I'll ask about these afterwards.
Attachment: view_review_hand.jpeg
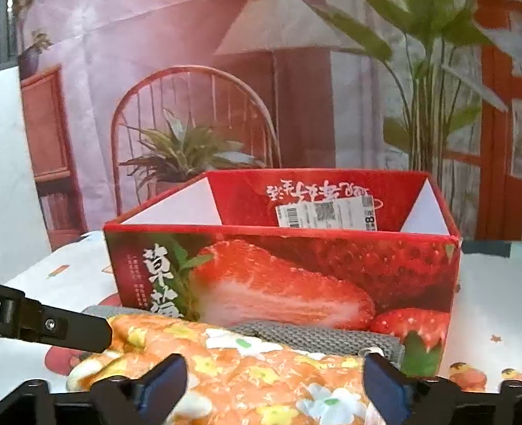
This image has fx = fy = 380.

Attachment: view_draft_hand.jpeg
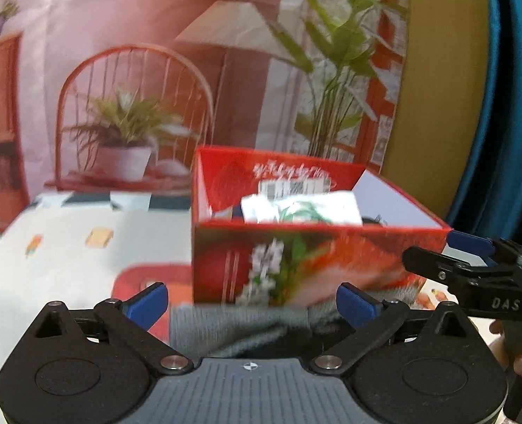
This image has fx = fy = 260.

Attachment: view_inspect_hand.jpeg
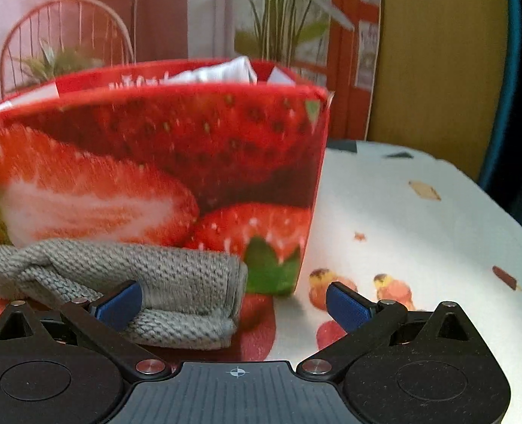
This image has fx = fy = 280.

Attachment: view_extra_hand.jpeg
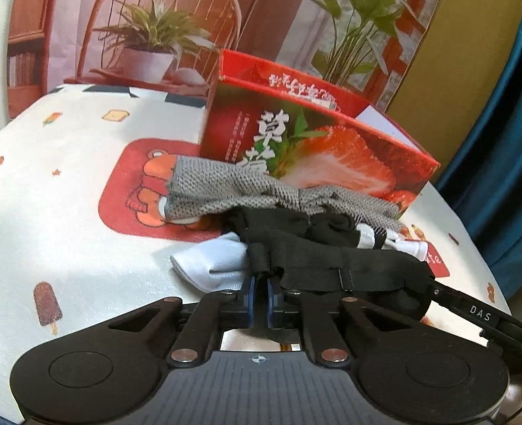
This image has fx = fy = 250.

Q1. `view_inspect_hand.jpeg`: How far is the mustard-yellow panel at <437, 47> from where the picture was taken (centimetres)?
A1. 44.2 cm or so.

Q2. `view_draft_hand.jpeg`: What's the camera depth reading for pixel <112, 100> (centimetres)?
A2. Roughly 47.9 cm.

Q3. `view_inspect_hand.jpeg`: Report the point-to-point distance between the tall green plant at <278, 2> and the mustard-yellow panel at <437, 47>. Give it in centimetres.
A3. 34.8 cm

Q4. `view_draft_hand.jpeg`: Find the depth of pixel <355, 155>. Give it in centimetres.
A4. It's 66.9 cm away.

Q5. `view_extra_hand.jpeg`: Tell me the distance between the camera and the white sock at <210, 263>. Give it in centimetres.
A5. Somewhere near 17.3 cm.

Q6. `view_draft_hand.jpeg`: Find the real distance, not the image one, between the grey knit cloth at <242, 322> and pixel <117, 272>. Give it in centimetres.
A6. Straight line: 18.2 cm.

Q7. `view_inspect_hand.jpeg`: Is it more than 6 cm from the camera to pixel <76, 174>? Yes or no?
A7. yes

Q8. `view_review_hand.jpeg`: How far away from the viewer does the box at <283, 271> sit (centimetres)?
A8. Roughly 29.1 cm from the viewpoint.

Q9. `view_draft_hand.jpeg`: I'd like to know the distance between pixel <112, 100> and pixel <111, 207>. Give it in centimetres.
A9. It comes to 25.3 cm.

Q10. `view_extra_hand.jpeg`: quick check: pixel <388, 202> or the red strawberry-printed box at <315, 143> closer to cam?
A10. The red strawberry-printed box at <315, 143>, by the look of it.

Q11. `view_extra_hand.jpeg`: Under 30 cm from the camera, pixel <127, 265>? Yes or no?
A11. yes

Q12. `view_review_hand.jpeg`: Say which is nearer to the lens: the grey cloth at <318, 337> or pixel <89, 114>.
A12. The grey cloth at <318, 337> is nearer the lens.

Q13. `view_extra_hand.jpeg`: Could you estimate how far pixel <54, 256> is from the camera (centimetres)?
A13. Around 15.2 cm.

